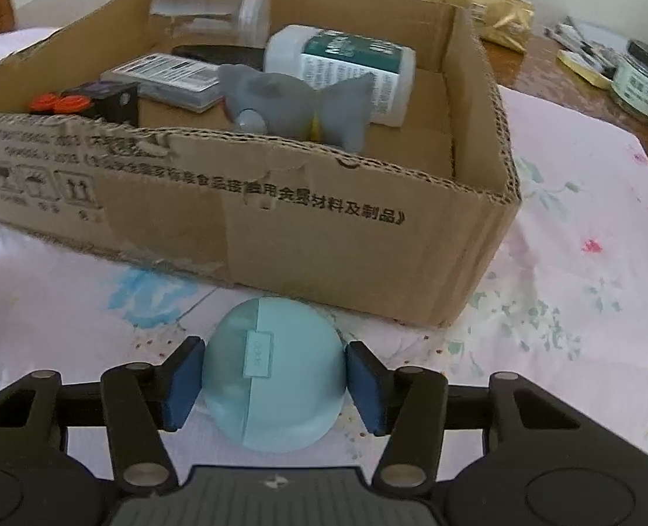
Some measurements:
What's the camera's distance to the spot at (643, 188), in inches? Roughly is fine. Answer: 11in.
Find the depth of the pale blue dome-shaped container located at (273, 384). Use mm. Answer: 123mm.
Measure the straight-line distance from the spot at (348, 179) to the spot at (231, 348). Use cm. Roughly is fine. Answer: 6cm.
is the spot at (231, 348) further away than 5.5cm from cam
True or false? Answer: True.
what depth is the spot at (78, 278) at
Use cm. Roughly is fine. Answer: 18cm.
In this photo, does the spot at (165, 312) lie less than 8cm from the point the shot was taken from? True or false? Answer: False.
